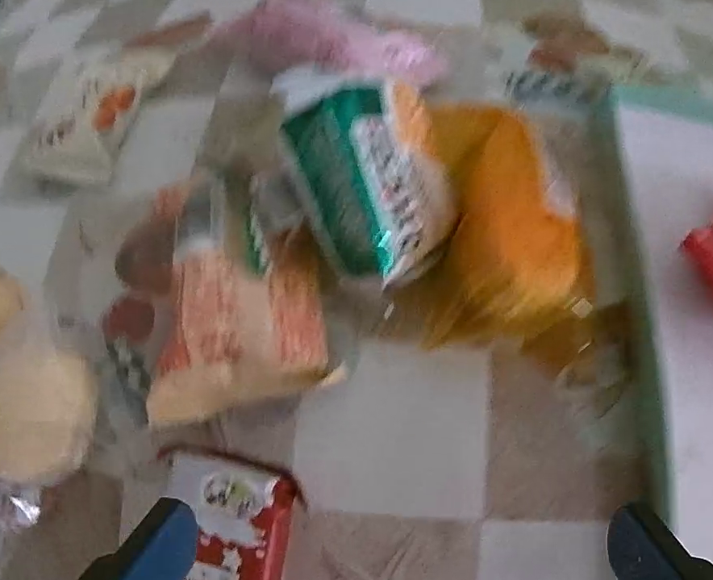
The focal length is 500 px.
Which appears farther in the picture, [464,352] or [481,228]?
[464,352]

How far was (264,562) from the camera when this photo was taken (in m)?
0.13

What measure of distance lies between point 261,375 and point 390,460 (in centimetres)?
5.2

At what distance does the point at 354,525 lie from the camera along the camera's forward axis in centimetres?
15.2

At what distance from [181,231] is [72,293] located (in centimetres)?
7.6

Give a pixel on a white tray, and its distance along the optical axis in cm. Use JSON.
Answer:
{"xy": [640, 314], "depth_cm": 15.7}

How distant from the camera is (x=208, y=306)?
0.15m

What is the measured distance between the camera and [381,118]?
14.4cm

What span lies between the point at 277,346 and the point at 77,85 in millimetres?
206

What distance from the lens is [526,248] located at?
0.14 m

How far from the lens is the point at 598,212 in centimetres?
19.3

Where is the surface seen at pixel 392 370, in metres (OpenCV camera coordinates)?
(0.013, 0.028, 0.173)

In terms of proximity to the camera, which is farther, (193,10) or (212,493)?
(193,10)

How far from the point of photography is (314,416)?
0.17 metres

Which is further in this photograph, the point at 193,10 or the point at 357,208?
the point at 193,10

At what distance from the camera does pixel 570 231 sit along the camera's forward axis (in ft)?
0.48

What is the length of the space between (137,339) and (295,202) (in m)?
0.09

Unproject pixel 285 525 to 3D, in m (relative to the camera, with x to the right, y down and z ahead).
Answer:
(-0.023, 0.072, 0.140)
